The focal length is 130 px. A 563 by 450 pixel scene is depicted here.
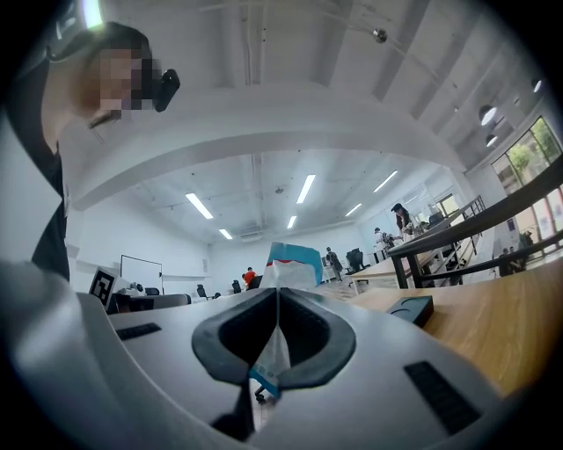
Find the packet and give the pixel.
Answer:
[283,268]

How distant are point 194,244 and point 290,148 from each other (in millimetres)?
5990

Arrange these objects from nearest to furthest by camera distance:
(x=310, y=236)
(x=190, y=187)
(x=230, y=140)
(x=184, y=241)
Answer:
(x=230, y=140), (x=190, y=187), (x=184, y=241), (x=310, y=236)

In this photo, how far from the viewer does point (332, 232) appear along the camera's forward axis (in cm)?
686.1

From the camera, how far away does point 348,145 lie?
130.6 centimetres

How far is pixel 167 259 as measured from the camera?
361.6 centimetres

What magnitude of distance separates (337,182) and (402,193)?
294.4cm

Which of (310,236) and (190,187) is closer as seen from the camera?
(190,187)

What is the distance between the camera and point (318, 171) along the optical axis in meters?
4.187

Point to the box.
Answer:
(408, 309)

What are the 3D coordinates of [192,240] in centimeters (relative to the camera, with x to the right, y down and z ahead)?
(-388.9, 72.0, 529.4)

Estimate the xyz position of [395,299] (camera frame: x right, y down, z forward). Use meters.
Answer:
(0.712, 0.463, 0.602)

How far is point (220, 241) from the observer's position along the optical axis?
673.6 centimetres

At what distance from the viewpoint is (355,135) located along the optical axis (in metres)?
1.187

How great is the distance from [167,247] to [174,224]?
3.328 ft

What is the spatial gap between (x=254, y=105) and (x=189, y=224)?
5054mm

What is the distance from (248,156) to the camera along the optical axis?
2898mm

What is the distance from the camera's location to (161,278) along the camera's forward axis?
8.470ft
